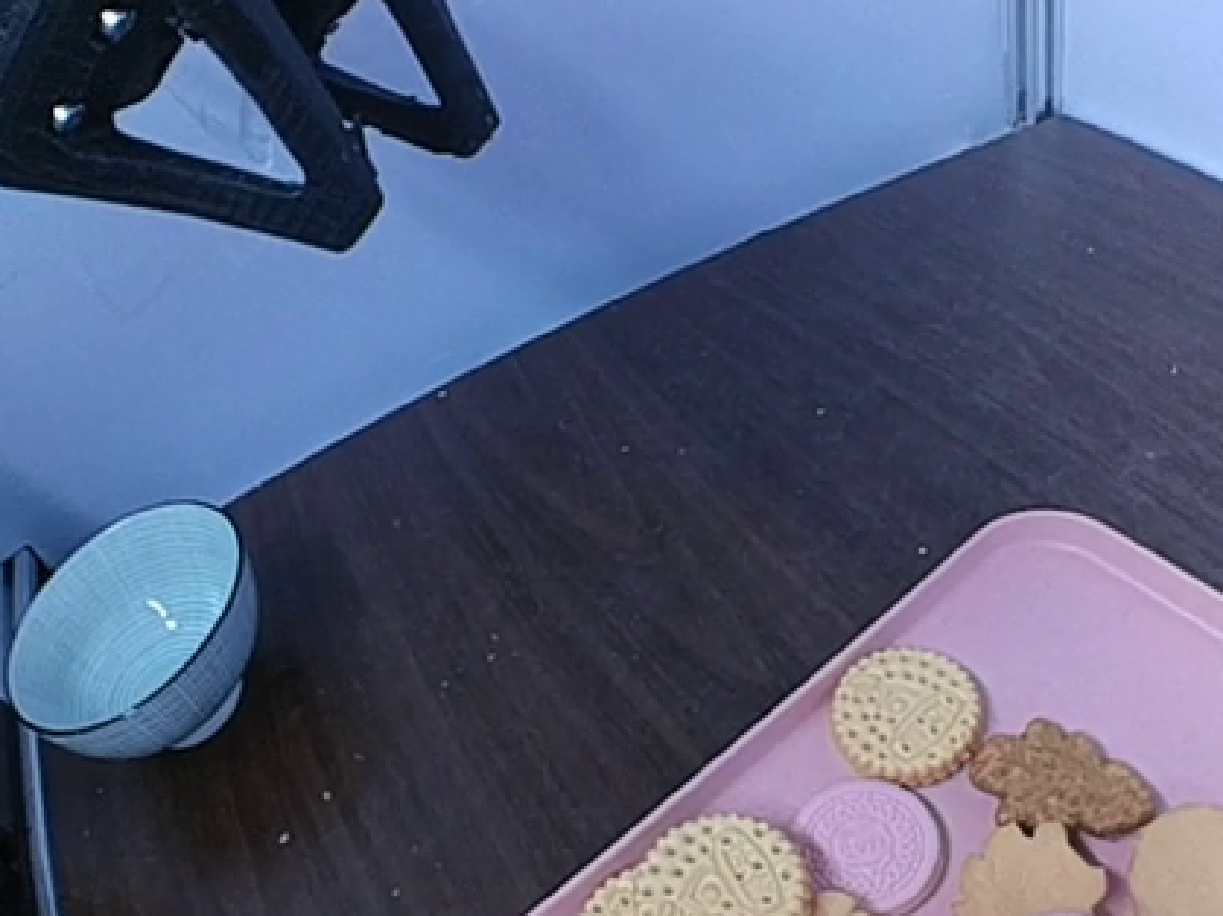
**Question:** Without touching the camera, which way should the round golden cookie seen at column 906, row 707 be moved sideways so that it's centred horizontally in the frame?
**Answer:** Left.

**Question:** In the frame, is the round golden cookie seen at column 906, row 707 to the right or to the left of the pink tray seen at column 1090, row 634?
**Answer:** Left.

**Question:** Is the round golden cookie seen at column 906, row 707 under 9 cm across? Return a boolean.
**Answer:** True

